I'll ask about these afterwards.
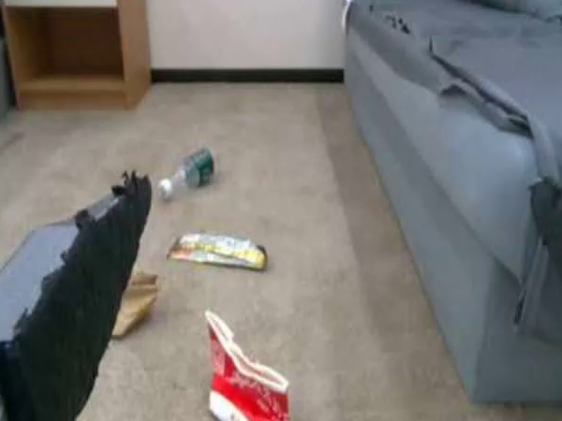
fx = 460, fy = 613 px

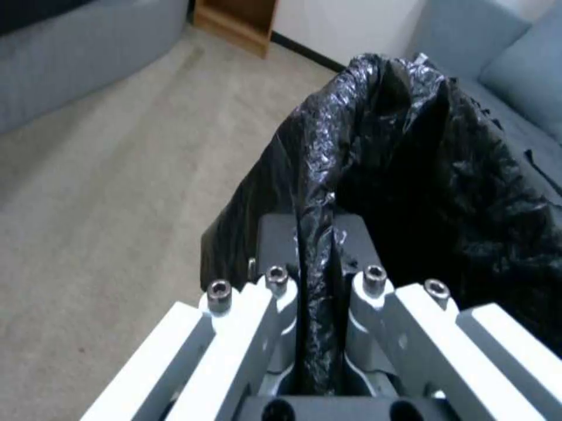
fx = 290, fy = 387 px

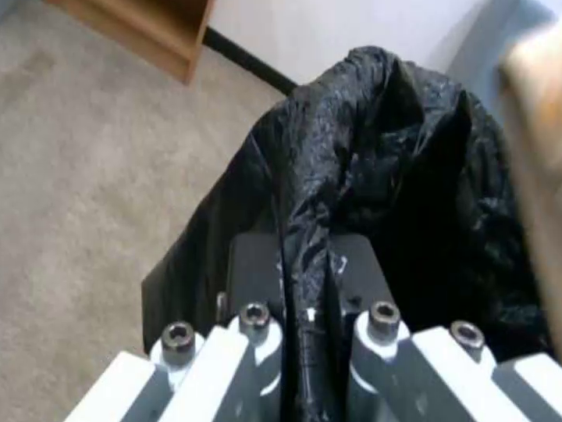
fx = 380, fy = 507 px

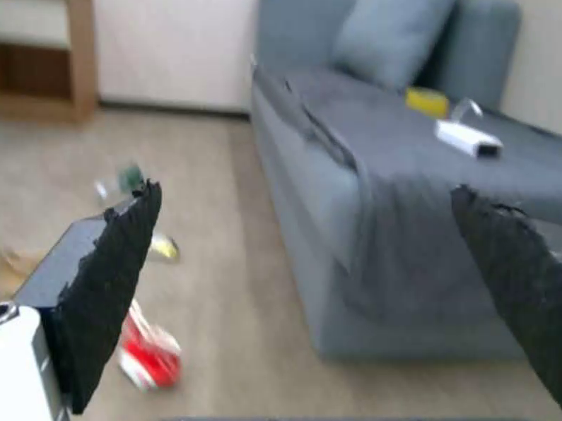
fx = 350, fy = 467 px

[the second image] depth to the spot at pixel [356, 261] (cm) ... 9.3
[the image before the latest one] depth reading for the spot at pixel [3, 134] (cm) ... 61.3
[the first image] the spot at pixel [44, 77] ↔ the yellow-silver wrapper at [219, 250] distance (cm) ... 122.1
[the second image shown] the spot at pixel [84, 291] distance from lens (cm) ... 50.4
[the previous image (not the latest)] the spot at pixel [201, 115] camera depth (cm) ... 100.8
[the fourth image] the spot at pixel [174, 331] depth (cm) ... 70.1
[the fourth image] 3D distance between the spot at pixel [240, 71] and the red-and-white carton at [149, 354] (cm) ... 153.0
